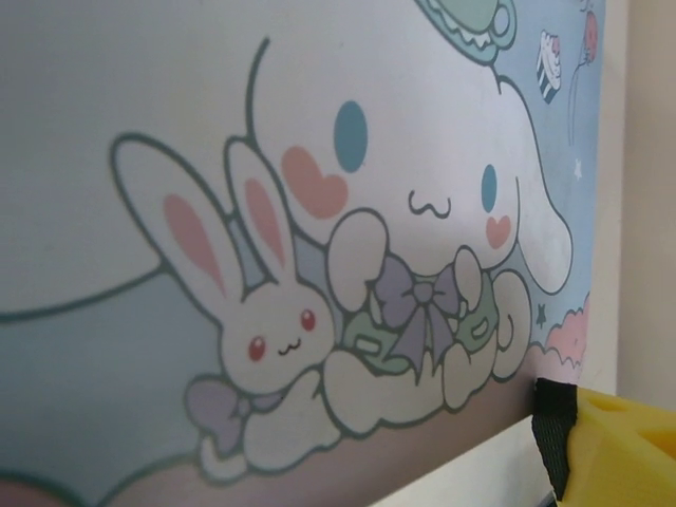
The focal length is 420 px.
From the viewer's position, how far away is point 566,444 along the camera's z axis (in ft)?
0.267

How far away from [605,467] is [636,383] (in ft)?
1.755

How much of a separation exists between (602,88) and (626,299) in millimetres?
252

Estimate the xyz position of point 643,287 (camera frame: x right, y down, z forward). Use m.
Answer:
(0.359, 0.041, 0.483)

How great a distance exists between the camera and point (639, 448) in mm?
64

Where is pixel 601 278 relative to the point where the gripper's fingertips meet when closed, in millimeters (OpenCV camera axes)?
(257, -10, 311)

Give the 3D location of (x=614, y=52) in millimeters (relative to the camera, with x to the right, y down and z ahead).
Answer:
(286, -208, 427)

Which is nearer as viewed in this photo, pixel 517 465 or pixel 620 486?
pixel 620 486

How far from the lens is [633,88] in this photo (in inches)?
19.34

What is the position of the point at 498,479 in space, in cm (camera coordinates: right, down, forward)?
(9.6, 13.6, 24.7)

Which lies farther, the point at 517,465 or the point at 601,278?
the point at 601,278

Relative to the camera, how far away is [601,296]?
1.334ft

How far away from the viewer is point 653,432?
71mm

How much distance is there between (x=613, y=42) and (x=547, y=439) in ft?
1.585

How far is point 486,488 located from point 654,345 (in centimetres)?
36.8

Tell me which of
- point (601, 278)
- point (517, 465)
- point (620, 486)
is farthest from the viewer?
point (601, 278)

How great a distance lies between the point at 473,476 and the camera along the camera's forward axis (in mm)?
229

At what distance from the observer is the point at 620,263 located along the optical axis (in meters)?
0.496

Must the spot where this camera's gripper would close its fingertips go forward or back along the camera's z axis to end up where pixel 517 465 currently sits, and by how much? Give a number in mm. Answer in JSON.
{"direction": "forward", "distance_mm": 173}

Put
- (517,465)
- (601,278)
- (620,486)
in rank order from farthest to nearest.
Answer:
(601,278) → (517,465) → (620,486)

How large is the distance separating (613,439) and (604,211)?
41.0cm

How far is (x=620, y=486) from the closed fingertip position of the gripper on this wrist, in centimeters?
5.2

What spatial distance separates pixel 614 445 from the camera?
0.067 m

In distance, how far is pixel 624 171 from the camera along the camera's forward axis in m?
0.496

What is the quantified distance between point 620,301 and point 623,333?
0.126ft
